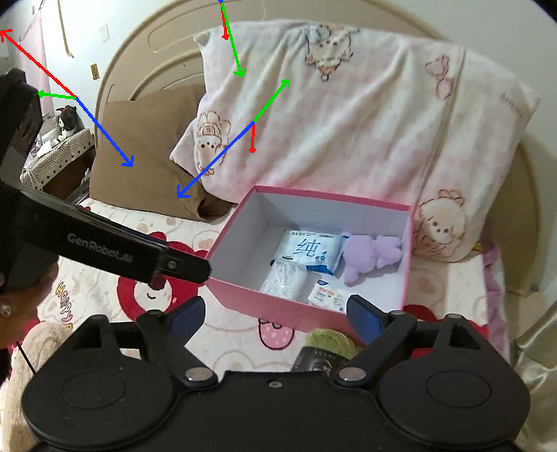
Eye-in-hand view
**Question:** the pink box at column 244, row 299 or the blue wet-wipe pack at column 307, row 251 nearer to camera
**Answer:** The pink box.

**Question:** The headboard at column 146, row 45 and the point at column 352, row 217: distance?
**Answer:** 77.0 centimetres.

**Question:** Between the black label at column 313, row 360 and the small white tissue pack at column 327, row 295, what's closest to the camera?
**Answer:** The black label.

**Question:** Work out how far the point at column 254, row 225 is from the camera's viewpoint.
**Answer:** 50.3 centimetres.

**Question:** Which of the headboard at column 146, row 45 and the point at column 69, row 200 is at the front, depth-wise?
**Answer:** The headboard at column 146, row 45.

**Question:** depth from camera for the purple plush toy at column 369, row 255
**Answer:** 40.7 centimetres.

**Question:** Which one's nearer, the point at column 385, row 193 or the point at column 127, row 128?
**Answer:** The point at column 385, row 193.

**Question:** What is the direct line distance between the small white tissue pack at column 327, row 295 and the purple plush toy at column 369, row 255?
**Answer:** 9.7 centimetres.

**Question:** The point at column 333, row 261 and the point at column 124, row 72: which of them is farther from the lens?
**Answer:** The point at column 124, row 72.

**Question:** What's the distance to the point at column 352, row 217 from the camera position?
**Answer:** 43.4 centimetres.

